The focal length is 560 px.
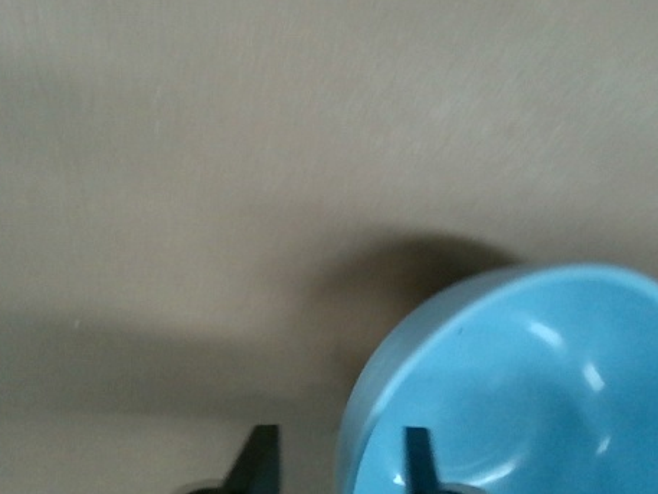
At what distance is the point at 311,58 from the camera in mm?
178

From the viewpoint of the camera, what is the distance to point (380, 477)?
200 millimetres

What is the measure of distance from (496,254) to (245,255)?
9.1 cm

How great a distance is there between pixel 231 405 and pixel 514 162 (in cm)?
13.3

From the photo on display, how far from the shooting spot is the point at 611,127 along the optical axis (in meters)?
0.199

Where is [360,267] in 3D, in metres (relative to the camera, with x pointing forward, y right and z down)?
(0.196, 0.011, 0.007)

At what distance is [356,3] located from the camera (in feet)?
0.579

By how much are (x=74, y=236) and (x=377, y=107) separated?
0.342 ft

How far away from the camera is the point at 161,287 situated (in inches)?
7.35

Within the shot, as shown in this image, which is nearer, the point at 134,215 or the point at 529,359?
the point at 134,215

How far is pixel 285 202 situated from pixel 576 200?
10.8cm

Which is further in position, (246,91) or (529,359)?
(529,359)

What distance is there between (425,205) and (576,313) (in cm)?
6.7

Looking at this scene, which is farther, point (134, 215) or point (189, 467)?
point (189, 467)

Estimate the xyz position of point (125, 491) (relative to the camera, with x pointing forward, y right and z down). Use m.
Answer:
(0.201, -0.072, 0.087)

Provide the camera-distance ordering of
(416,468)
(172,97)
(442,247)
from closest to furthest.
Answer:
1. (416,468)
2. (172,97)
3. (442,247)

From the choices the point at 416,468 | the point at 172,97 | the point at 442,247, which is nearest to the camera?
the point at 416,468

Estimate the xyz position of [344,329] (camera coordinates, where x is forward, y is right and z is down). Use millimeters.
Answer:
(200, 6, 30)

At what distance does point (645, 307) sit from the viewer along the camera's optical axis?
180mm

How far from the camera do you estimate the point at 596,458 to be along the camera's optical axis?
0.668 ft

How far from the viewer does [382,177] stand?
7.48 inches

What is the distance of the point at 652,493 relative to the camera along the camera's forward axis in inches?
7.46

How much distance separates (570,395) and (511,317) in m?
0.042
